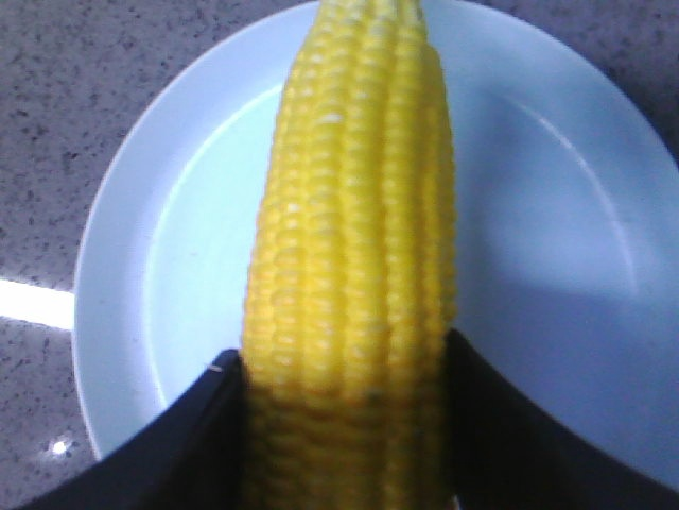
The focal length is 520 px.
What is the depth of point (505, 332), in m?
0.150
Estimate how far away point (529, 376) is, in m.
0.147
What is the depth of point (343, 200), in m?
0.108
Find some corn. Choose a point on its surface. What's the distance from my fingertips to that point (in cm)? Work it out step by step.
Where the fingertips would meet: at (349, 386), depth ≈ 11.7 cm
Corn: at (350, 308), depth ≈ 10.3 cm
Ahead = object depth - fingertip depth = 10.3 - 11.7 = -1.4 cm
Right of the fingertips ≈ 0.0 cm
Down from the fingertips ≈ -1.9 cm
Straight-line distance = sqrt(ahead^2 + right^2 + down^2) = sqrt((-1.4)^2 + 0.0^2 + (-1.9)^2) = 2.4 cm
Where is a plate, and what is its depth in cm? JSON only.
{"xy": [569, 181], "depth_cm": 14.5}
